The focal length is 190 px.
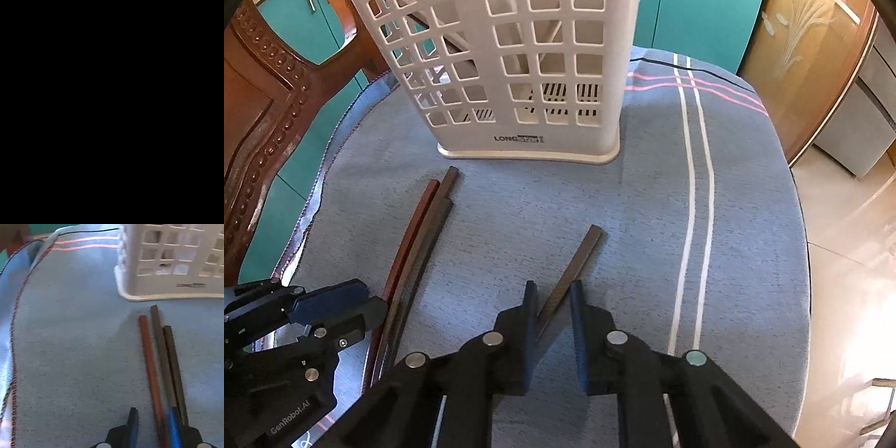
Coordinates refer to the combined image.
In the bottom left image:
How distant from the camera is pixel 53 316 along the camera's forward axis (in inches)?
6.28

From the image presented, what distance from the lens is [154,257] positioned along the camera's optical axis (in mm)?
144

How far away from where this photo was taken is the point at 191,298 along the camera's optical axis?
185 mm

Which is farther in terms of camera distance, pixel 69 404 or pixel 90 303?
pixel 90 303

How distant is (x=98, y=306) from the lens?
172 mm

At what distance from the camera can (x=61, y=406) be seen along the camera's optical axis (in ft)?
0.395

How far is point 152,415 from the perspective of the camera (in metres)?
0.120

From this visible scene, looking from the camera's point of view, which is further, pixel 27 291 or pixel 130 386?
pixel 27 291

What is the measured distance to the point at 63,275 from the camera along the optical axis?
189 mm

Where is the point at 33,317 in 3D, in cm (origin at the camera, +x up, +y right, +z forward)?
(1.8, -7.0, 15.5)

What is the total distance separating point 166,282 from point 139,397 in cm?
11.0

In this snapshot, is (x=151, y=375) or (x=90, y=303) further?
(x=90, y=303)

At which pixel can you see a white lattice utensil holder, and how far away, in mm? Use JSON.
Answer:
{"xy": [184, 248], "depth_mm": 135}

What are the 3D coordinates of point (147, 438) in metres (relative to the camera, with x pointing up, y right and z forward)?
(-0.069, 0.022, 0.111)

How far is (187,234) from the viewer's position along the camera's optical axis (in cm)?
12.3

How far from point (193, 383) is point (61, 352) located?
10.7 centimetres

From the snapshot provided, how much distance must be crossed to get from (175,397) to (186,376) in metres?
0.021

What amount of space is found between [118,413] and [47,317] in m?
0.100
